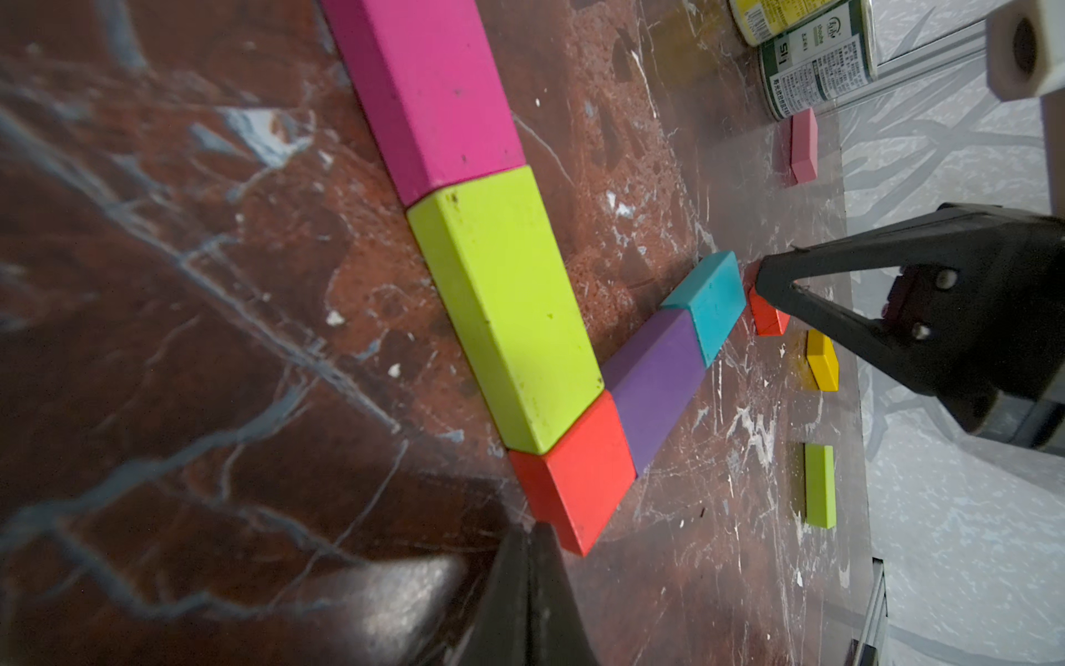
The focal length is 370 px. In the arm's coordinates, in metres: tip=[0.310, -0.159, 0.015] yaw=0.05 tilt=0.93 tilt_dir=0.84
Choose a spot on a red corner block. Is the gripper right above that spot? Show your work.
Red corner block: pixel (576, 472)
Where the gripper would land: (514, 536)
Offset right in the image ≈ 0.007 m
Offset up in the image ≈ 0.017 m
Image right, in the arm's axes = (cos(yaw), sin(yaw)) = (cos(0.05), sin(0.05)) = (0.999, 0.050)
Image up, in the arm's axes = (-sin(yaw), cos(yaw)) = (-0.050, 0.999)
Move = offset right · image right + offset up · image up = 0.007 · (0.999, 0.050) + 0.017 · (-0.050, 0.999) = (0.006, 0.017) m
Goal = tip + move = (0.310, -0.159) + (0.006, 0.017) = (0.316, -0.142) m
Distance to move = √(0.006² + 0.017²) = 0.018 m
Lined up (within 0.02 m)? 0.018 < 0.02, so yes
